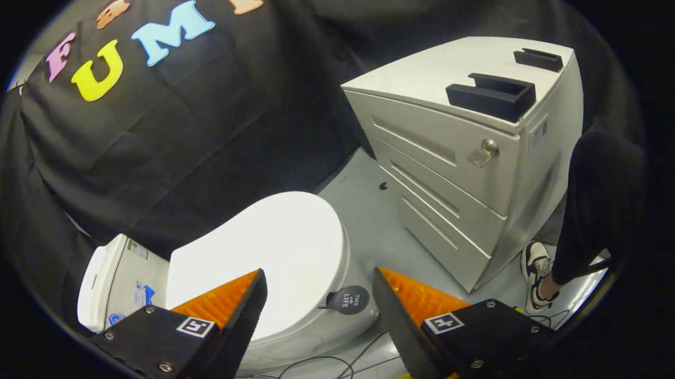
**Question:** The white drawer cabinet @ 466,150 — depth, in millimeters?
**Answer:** 198 millimeters.

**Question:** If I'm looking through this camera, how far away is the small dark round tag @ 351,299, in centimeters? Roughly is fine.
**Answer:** 20 centimeters.

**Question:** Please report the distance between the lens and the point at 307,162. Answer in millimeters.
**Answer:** 1177 millimeters.

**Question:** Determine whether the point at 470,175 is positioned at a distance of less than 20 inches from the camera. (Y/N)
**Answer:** Y.

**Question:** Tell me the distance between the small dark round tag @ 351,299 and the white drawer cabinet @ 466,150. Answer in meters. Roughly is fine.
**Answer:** 0.21 meters.

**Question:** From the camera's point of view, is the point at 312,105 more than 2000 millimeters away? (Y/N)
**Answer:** N.

